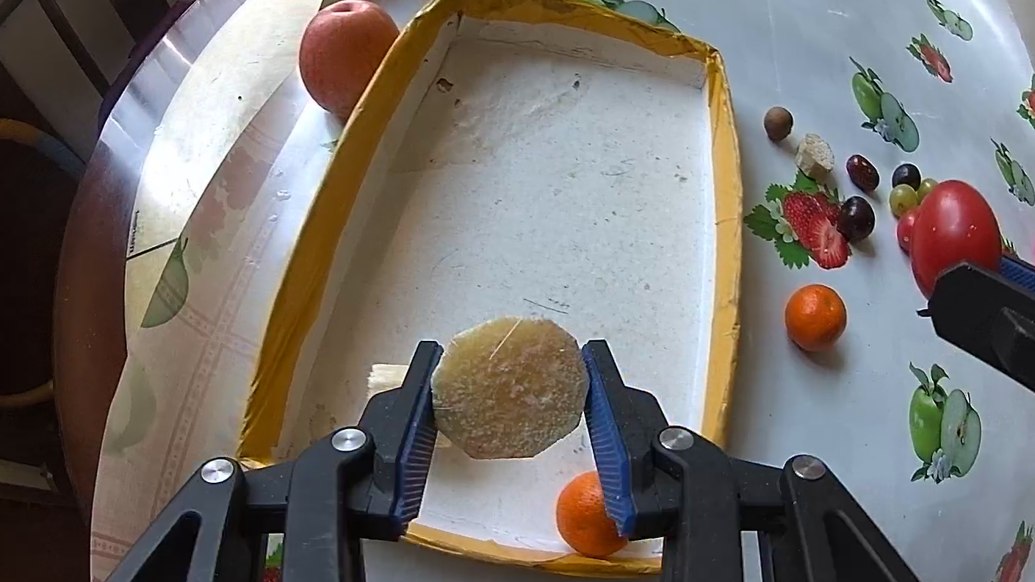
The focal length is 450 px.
Pushing the pale yellow round fruit slice near x=508, y=386 to the yellow-rimmed white tray near x=731, y=167 moves it, in depth from the camera, farther
Moving the apple near x=347, y=54 over to the pale yellow round fruit slice near x=508, y=386 requires a horizontal shift in the frame to the right.
toward the yellow-rimmed white tray near x=731, y=167, the camera-relative depth direction for the tangerine near x=585, y=516: farther
